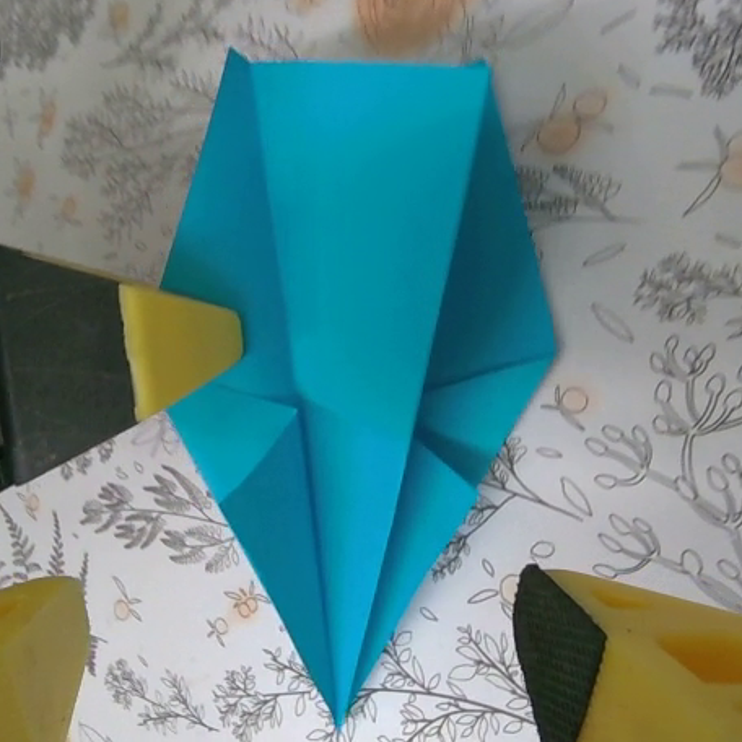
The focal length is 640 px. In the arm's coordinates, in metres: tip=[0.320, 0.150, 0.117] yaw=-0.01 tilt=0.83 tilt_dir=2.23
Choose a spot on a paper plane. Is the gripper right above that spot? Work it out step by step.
Paper plane: pixel (358, 295)
Spot straight below the gripper: (508, 536)
Offset right in the picture ≈ -0.023 m
Offset up in the picture ≈ 0.065 m
Picture right, in the arm's axes = (cos(yaw), sin(yaw)) = (cos(-0.01), sin(-0.01)) = (1.000, -0.010)
Picture up, in the arm's axes = (-sin(yaw), cos(yaw)) = (0.010, 1.000)
Move = offset right * picture right + offset up * picture up = -0.023 * (1.000, -0.010) + 0.065 * (0.010, 1.000) = (-0.022, 0.065) m
Goal = tip + move = (0.320, 0.150) + (-0.022, 0.065) = (0.298, 0.215) m
Length of the move = sqrt((-0.022)^2 + 0.065^2) = 0.069 m
Lined up (within 0.02 m)? 0.069 >= 0.02, so no
